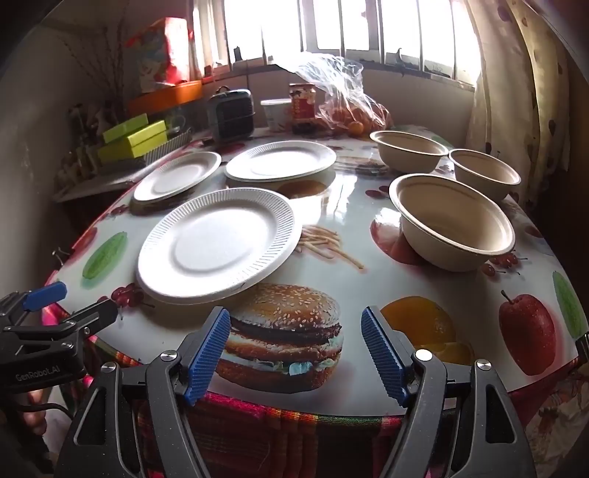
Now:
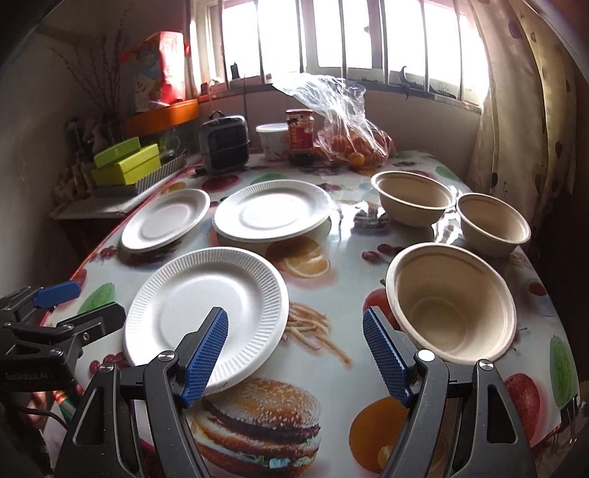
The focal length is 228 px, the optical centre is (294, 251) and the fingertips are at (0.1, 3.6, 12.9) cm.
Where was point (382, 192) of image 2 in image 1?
[380, 142]
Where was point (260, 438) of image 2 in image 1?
[278, 342]
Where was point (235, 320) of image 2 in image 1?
[249, 241]
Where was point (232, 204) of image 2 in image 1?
[242, 160]
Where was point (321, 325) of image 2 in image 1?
[333, 240]
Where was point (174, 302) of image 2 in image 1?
[188, 234]
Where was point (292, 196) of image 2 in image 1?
[298, 152]
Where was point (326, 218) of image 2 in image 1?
[331, 165]
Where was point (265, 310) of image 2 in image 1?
[279, 228]
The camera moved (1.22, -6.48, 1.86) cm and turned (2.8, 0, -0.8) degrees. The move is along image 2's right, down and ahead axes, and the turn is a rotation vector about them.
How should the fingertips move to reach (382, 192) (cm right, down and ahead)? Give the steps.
Match in image 1: (380, 142)
Lens distortion: too large to triangulate
Depth ≈ 27.4 cm
Right of the camera ≈ 11.5 cm
Down from the camera ≈ -7.6 cm
From the fingertips = (right, down, depth) − fingertips = (11.5, -7.6, 27.4) − (0.1, 3.6, 12.9) = (11.4, -11.2, 14.5) cm
Between the fingers? no
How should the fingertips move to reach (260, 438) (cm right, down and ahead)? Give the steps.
Match in image 1: (278, 342)
Lens distortion: too large to triangulate
Depth ≈ 11.7 cm
Right of the camera ≈ -2.4 cm
Down from the camera ≈ 13.1 cm
From the fingertips = (right, down, depth) − fingertips = (-2.4, 13.1, 11.7) − (0.1, 3.6, 12.9) = (-2.5, 9.5, -1.2) cm
Between the fingers? no
